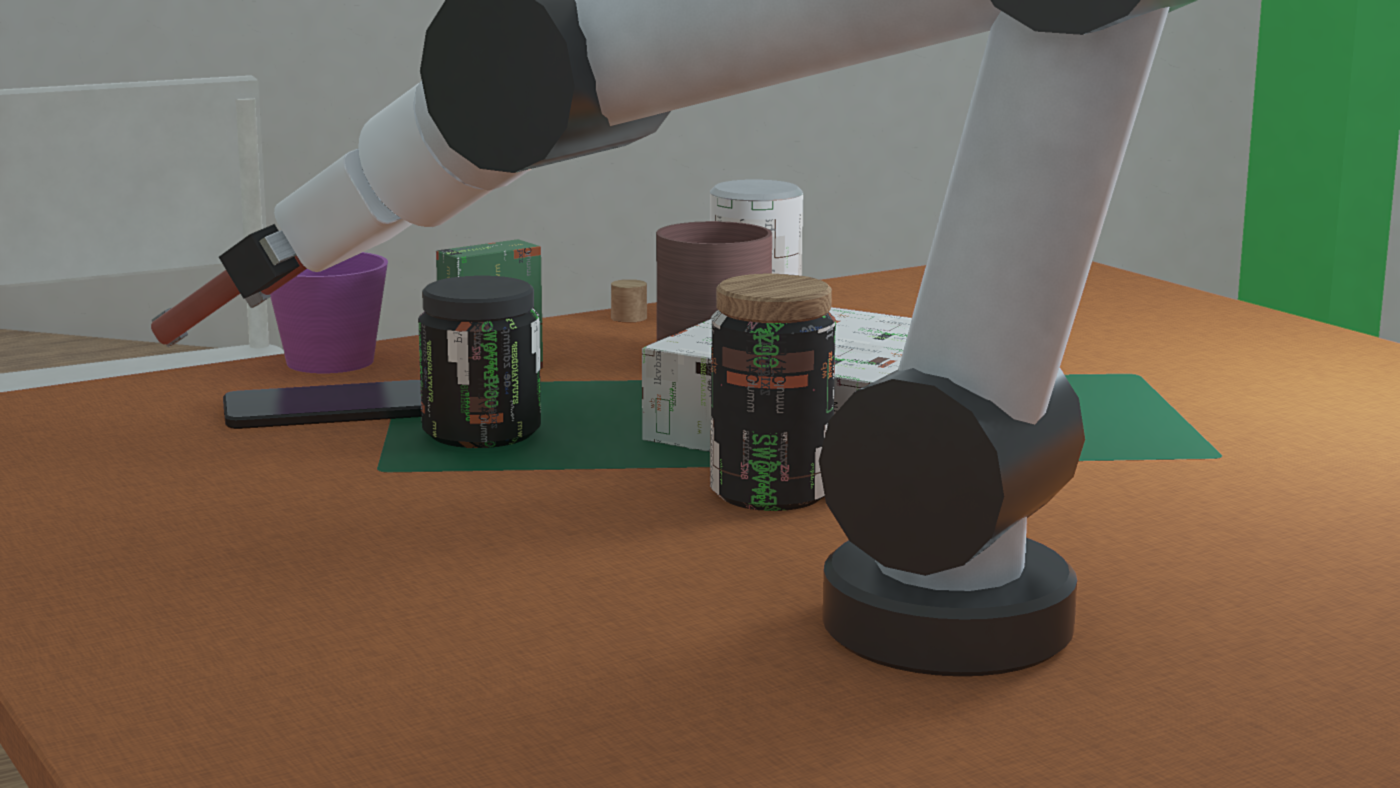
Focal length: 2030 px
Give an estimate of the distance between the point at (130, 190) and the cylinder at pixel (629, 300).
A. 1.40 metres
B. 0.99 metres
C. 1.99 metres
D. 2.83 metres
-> A
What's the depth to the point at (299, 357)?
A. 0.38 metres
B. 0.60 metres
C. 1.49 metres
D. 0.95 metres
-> C
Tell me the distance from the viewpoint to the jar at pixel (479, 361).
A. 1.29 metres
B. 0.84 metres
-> A
